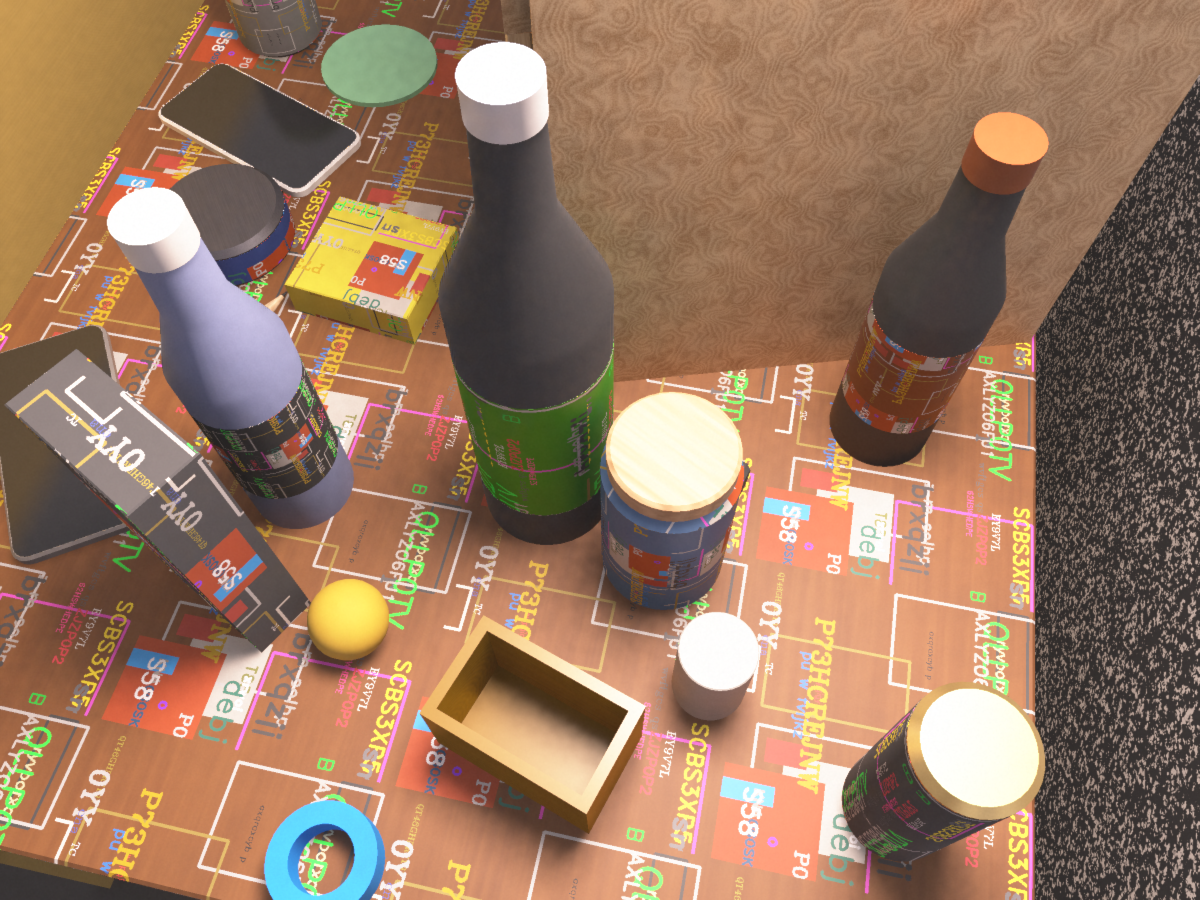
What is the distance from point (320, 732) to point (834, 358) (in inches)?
14.85

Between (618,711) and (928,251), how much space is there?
0.858 ft

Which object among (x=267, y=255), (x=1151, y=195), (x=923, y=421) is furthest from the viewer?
(x=1151, y=195)

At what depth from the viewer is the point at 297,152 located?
2.349ft

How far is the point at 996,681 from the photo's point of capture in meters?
0.53

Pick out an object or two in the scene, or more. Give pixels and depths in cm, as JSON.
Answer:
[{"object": "box", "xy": [373, 270], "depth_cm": 63.6}, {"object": "cylinder", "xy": [714, 665], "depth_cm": 47.9}]

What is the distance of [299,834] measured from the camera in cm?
47.9

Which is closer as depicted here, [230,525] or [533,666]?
[230,525]

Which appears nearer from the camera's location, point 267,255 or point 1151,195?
point 267,255

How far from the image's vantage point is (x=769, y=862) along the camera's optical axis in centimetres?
48.9

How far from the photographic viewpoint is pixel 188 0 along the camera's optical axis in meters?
1.09

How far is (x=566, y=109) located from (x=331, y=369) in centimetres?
27.3

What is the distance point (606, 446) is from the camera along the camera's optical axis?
46.0 cm

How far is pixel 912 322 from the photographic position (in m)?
0.48

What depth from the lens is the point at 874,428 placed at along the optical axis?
0.56 metres

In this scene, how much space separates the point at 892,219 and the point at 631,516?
21.4 centimetres

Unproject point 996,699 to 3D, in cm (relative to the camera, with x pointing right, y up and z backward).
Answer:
(15.7, -9.9, -39.3)

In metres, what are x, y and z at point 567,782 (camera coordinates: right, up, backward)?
(-0.017, -0.169, -0.506)
